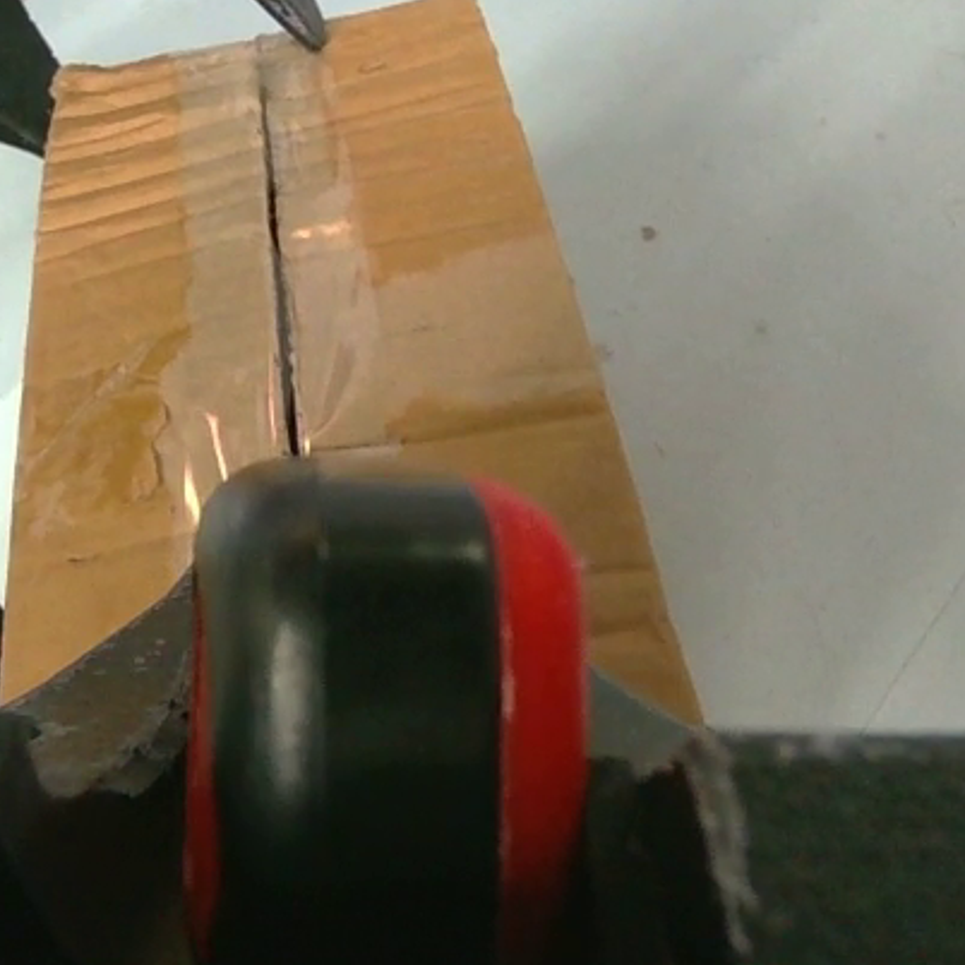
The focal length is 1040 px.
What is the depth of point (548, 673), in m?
0.06
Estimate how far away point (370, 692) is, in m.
0.06
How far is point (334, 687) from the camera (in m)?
0.06
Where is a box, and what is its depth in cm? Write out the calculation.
Position in the image: (306, 282)
Endpoints: (31, 339), (594, 357)
Apparent size = √((594 − 31)² + (357 − 339)²) = 563 px
Actual size ≈ 13.8 cm
Distance from the camera = focal length × actual size / apparent size = 1040 × 13.8 / 563 = 25.5 cm
